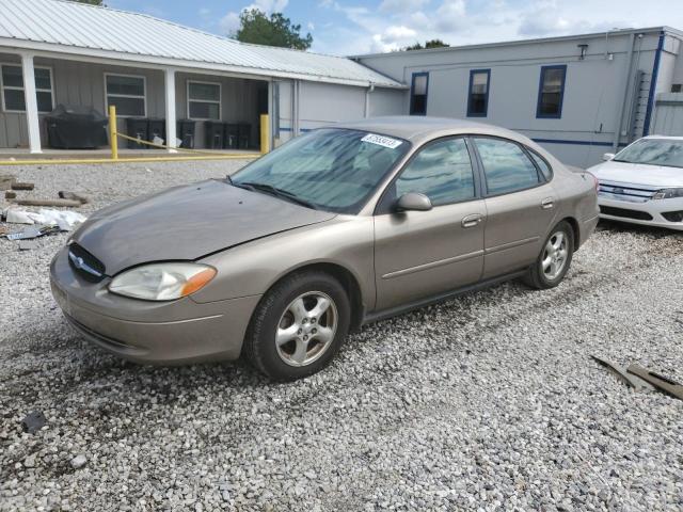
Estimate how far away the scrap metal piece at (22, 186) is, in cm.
891.4
